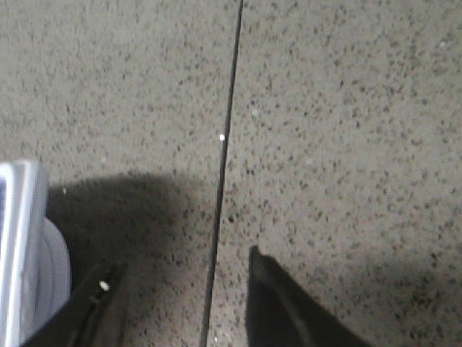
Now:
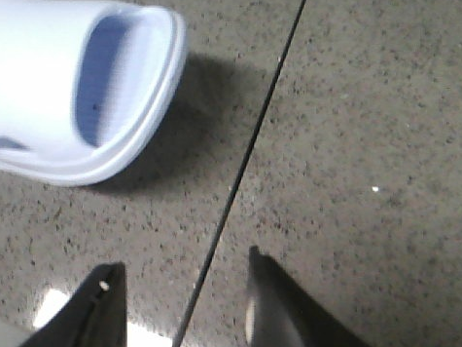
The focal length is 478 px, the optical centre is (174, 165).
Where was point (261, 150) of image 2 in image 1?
[225, 263]
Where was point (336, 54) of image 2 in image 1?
[286, 109]
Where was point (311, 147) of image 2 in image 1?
[286, 243]
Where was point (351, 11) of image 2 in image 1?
[291, 50]
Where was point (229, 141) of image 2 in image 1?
[186, 261]
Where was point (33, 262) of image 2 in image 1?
out of view
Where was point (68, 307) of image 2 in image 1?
on the gripper
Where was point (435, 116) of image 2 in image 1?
[439, 153]
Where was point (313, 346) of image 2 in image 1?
on the gripper
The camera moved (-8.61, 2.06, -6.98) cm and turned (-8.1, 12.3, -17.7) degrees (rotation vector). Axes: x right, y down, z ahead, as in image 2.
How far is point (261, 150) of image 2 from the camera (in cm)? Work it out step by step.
Match in image 1: (225, 263)
Lens distortion: small
With the camera's turn undone = (225, 263) rotated by (8.1, -12.3, 17.7) degrees = (102, 190)
Shift in x = 102 - 261 = -159 px
Pixels from centre = 102 - 174 = -72 px
Depth = (focal length · move right - pixels from centre · move ahead) / shift = (478 · (-8.61) - (-72) · (-6.98)) / (-159) = (-4115.58 - 502.56) / (-159) = -4618.14 / (-159) = 29.0 cm
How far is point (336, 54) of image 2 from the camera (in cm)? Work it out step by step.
Match in image 1: (286, 109)
Lens distortion: small
With the camera's turn undone = (286, 109) rotated by (8.1, -12.3, 17.7) degrees = (206, 64)
Shift in x = 206 - 336 = -130 px
Pixels from centre = 206 - 174 = 32 px
Depth = (focal length · move right - pixels from centre · move ahead) / shift = (478 · (-8.61) - 32 · (-6.98)) / (-130) = (-4115.58 - (-223.36)) / (-130) = -3892.22 / (-130) = 29.9 cm
